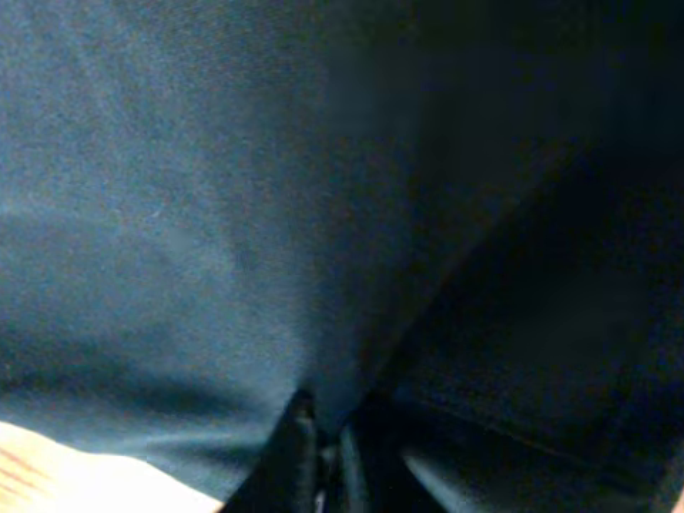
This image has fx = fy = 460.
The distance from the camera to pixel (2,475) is 213 mm.
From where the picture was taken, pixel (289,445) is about 68 mm away.
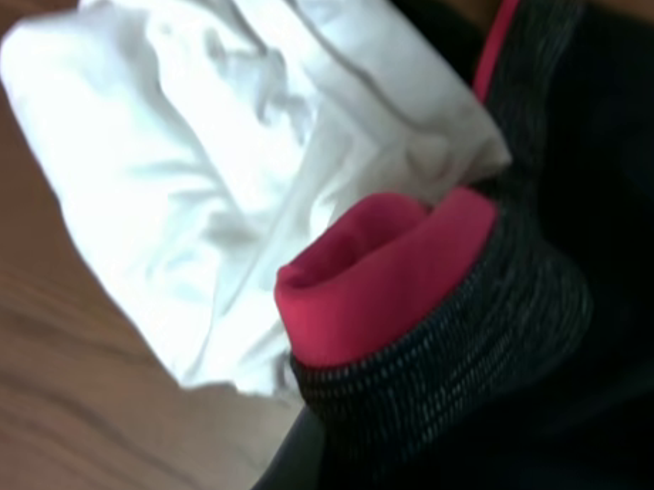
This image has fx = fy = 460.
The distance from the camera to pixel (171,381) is 305 mm.
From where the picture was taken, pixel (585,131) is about 253 mm away.
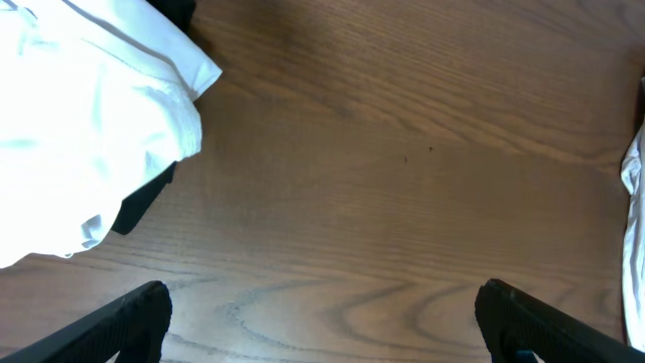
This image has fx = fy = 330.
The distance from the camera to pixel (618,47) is 526 mm.
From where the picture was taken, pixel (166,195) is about 304 mm away.
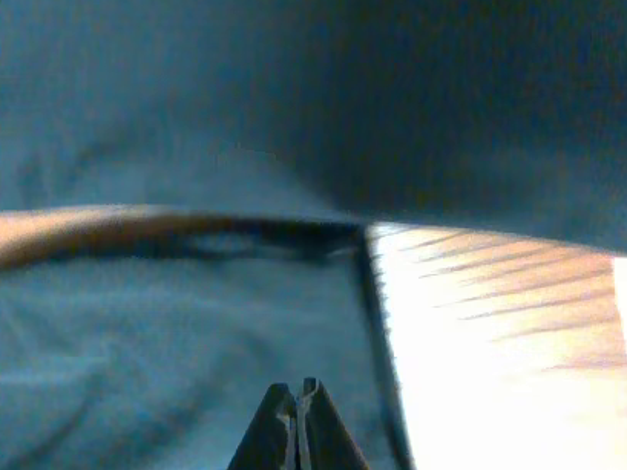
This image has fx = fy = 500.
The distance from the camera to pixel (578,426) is 162 mm.
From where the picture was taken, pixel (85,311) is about 171 mm away.
